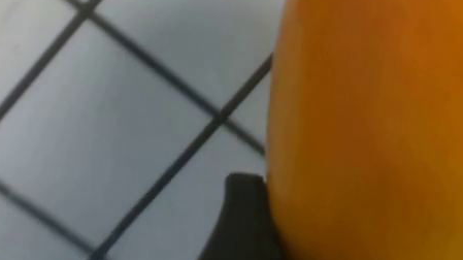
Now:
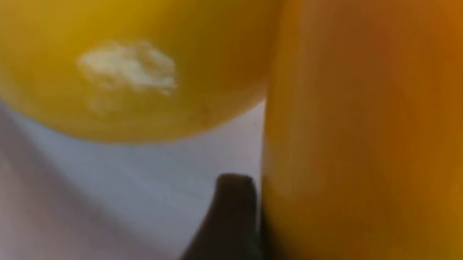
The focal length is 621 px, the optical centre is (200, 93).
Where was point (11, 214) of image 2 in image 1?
out of view
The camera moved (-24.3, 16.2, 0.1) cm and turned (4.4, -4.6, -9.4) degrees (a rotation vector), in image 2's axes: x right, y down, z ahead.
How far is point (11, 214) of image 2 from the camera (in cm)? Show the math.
Same point in image 1: out of view, so can't triangulate
Depth by eye ~ 16.9 cm
